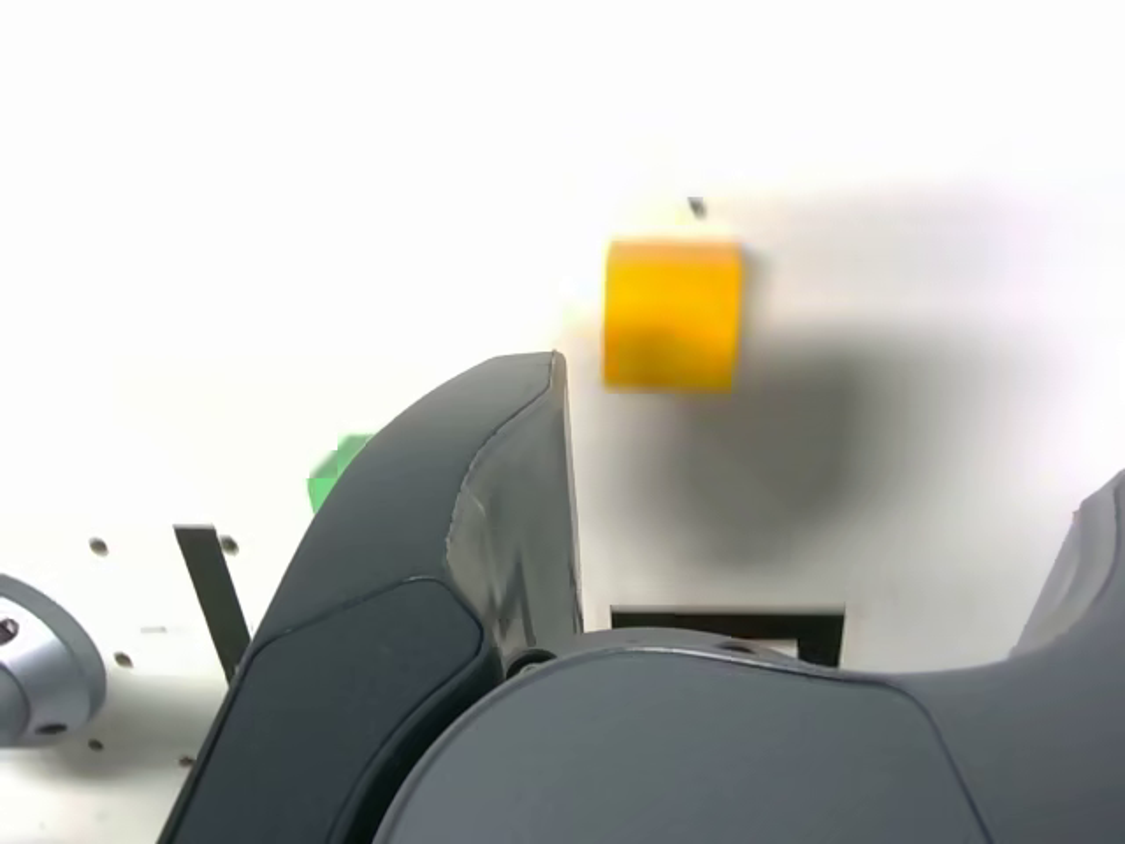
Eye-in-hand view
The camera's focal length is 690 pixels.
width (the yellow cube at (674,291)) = 3.9 centimetres
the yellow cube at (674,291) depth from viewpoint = 20.0 centimetres
